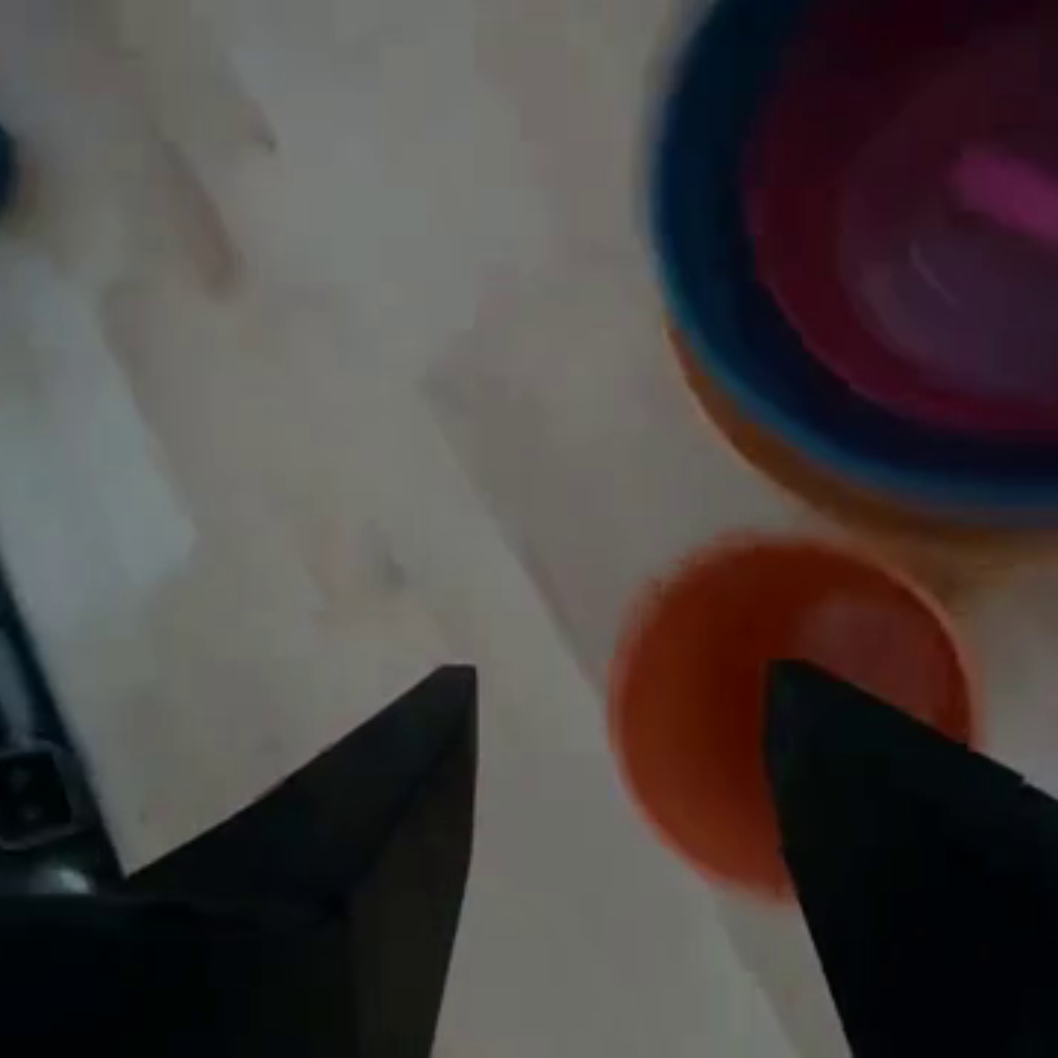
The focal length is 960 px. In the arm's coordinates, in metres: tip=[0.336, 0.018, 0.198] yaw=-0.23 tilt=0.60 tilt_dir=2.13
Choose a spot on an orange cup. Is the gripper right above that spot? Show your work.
Orange cup: pixel (809, 615)
Spot straight below the gripper: (848, 625)
Error right in the image ≈ -0.011 m
Error up in the image ≈ 0.003 m
Image right, in the arm's axes = (cos(yaw), sin(yaw)) = (cos(-0.23), sin(-0.23)) = (0.974, -0.228)
Image up, in the arm's axes = (-sin(yaw), cos(yaw)) = (0.228, 0.974)
Move = error right × image right + error up × image up = -0.011 × (0.974, -0.228) + 0.003 × (0.228, 0.974) = (-0.010, 0.005) m
New position = tip + move = (0.336, 0.018) + (-0.010, 0.005) = (0.326, 0.023) m
Length of the move = √((-0.010)² + 0.005²) = 0.011 m
Lined up (within 0.02 m)? 0.011 < 0.02, so yes
